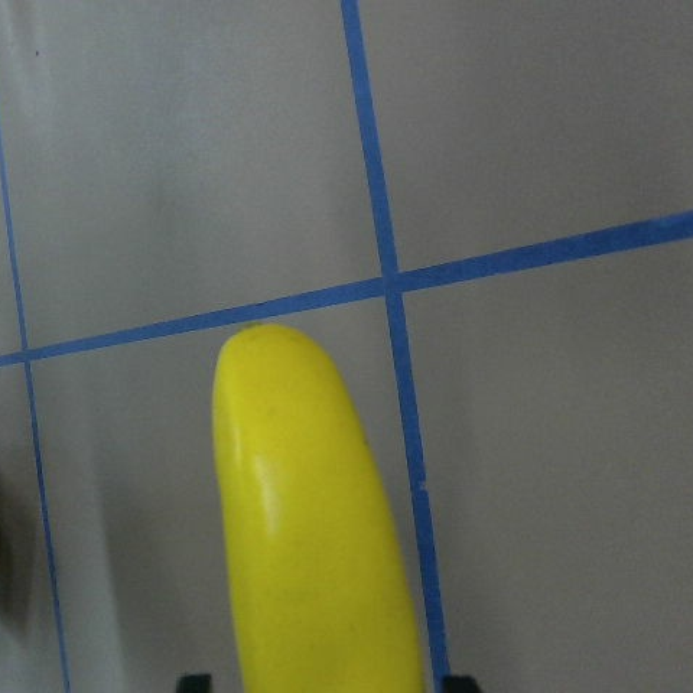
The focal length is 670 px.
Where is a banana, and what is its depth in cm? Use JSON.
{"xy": [322, 609], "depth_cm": 13.0}
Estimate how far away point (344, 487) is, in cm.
13.9
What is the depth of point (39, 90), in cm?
56.0
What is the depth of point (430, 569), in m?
0.339
